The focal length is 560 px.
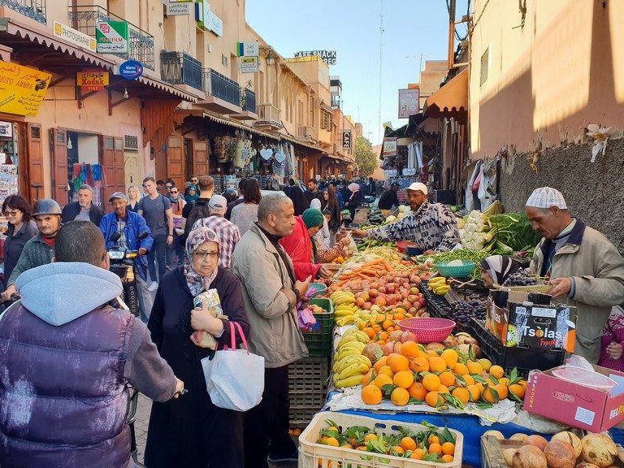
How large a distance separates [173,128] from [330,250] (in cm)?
1000

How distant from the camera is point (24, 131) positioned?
10.7m

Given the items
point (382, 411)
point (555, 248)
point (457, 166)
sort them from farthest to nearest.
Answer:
point (457, 166) → point (555, 248) → point (382, 411)

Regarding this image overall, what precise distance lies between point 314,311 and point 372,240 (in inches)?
150

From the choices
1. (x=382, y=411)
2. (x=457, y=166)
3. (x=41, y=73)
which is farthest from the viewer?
(x=457, y=166)

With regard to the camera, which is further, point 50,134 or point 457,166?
point 457,166

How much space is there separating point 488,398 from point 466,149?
42.6ft

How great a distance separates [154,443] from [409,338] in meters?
1.88

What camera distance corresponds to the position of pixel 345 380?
3.73m

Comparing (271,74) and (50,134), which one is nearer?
(50,134)

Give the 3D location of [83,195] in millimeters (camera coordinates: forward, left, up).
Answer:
(8150, 3370, 568)

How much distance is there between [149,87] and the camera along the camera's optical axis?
48.1 feet

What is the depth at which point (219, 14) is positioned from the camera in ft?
78.1

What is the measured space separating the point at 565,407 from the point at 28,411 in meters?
2.64

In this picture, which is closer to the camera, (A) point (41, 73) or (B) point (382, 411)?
(B) point (382, 411)

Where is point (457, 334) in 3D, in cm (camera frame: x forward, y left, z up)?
(434, -111, -77)

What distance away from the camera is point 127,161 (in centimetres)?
1566

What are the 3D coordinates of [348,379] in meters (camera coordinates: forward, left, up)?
(3.72, -0.24, -0.96)

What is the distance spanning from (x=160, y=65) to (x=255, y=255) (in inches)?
608

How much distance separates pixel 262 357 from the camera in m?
3.23

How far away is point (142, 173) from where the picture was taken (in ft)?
54.1

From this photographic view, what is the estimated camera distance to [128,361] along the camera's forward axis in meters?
2.29

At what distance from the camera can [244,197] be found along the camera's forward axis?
779cm
